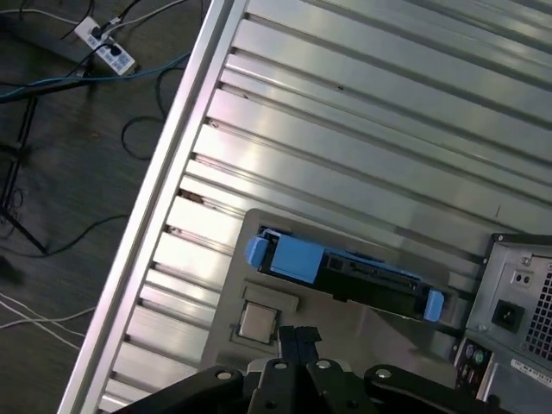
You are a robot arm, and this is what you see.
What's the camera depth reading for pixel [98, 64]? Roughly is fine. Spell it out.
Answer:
one thousand one hundred ninety-nine millimetres
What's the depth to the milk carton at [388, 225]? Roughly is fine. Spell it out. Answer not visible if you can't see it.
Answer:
not visible
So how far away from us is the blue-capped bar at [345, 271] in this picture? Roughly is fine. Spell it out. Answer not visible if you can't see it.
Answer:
one hundred ninety-nine millimetres
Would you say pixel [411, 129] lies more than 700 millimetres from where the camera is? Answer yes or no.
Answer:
no
